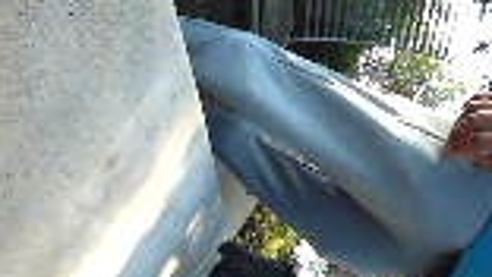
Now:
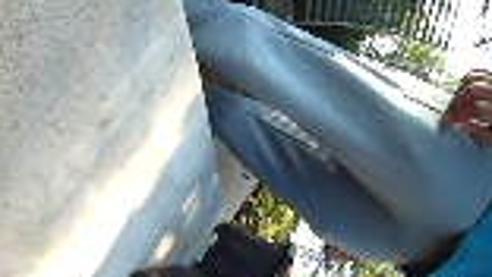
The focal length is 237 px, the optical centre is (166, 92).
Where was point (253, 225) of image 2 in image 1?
[257, 239]
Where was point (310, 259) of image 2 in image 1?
[316, 273]
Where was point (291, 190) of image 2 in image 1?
[293, 214]
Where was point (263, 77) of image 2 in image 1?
[262, 103]
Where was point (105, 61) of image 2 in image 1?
[111, 107]
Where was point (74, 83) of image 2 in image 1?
[81, 130]
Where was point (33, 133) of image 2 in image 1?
[43, 179]
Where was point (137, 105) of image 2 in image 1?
[142, 143]
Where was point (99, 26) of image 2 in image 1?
[104, 75]
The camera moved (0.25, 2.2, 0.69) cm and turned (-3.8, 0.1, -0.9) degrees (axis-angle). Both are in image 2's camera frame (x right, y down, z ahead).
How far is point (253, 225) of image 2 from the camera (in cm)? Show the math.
In image 1: (257, 239)
Lens distortion: too large to triangulate
Depth by eye ~ 357.2 cm
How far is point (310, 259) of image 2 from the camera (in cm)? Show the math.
In image 1: (316, 273)
Lens distortion: too large to triangulate
Depth by eye ~ 358.8 cm
